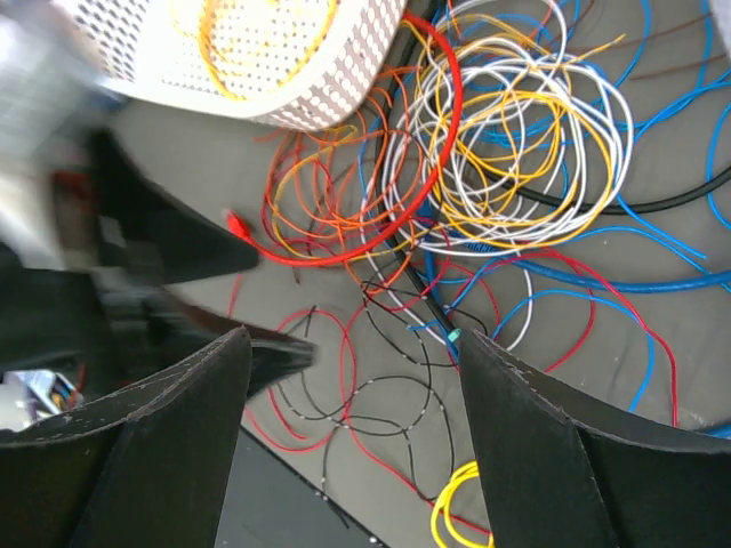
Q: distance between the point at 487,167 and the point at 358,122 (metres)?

0.121 meters.

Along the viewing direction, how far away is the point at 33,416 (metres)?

0.499 meters.

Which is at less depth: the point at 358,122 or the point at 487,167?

The point at 487,167.

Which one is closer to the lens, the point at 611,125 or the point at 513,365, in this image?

The point at 513,365.

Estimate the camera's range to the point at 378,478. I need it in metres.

0.327 meters.

